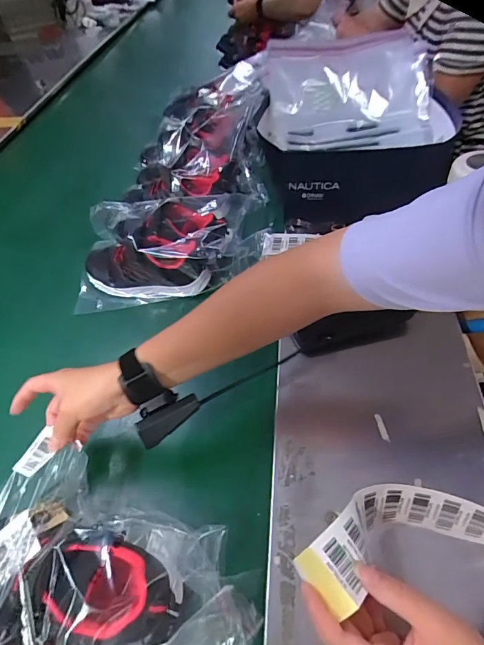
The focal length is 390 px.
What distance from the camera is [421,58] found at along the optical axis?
697 millimetres

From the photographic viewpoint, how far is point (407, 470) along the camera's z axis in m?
0.573

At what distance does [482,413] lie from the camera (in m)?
0.442

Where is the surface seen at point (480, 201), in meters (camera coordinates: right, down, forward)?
(0.160, -0.081, 0.263)

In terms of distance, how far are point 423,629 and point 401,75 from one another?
0.809 meters

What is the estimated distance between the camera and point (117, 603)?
31.0 cm

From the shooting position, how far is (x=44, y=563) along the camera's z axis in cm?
33.6

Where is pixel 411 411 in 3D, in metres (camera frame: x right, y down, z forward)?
(0.244, 0.128, 0.565)

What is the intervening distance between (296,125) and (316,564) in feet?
2.334

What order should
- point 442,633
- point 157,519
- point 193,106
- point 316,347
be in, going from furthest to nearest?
point 193,106 → point 316,347 → point 157,519 → point 442,633

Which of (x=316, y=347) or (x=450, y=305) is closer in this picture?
(x=450, y=305)

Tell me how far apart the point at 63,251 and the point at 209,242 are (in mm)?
327

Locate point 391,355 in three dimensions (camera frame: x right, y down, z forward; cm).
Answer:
(20.8, 4.7, 54.7)

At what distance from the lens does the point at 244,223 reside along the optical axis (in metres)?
0.734

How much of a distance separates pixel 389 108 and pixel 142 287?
0.552 m

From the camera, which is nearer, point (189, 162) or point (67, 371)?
point (67, 371)

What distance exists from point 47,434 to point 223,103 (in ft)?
2.538

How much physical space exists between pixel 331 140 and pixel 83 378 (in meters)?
0.621

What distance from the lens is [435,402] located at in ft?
1.824

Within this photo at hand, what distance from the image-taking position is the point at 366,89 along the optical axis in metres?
0.723

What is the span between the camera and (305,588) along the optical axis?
12.13 inches

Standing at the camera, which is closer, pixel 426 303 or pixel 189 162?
pixel 426 303

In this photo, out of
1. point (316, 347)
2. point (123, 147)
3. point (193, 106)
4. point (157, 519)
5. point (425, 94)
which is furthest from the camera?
point (123, 147)
